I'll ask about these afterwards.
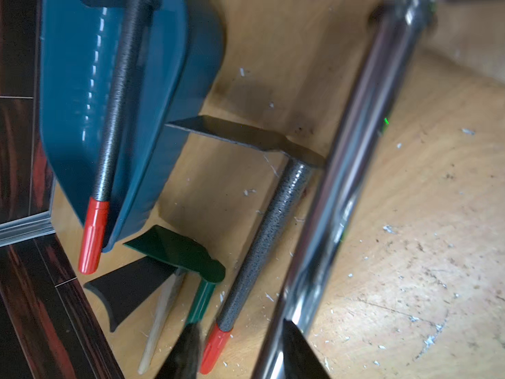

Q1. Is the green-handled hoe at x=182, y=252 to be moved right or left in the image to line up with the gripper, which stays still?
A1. right

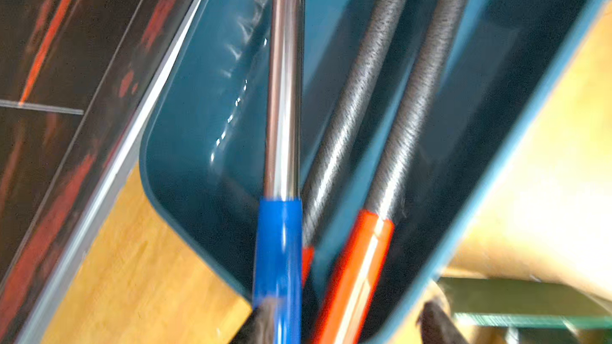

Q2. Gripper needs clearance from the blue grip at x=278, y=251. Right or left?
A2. right

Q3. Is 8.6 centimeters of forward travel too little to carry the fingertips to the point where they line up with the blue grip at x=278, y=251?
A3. no

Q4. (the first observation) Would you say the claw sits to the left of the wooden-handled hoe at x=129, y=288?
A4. no

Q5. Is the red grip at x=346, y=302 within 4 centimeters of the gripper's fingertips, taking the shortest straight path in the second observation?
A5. no

